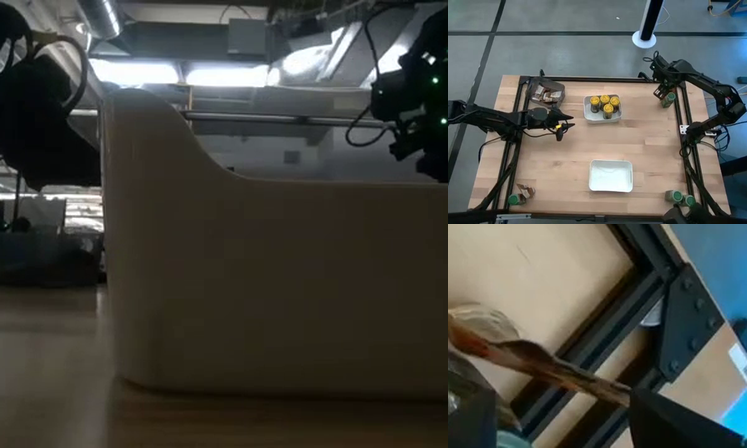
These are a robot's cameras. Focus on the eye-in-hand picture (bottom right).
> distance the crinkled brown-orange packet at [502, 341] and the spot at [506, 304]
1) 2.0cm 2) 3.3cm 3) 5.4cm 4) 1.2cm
3)
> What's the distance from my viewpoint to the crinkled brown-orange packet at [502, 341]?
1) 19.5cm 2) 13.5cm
1)
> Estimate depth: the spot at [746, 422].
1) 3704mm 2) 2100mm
2)
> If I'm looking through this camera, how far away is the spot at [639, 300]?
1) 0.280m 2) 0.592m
1)
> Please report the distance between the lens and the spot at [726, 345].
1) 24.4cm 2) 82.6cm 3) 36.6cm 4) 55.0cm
3)
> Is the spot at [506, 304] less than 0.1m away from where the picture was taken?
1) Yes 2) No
2)
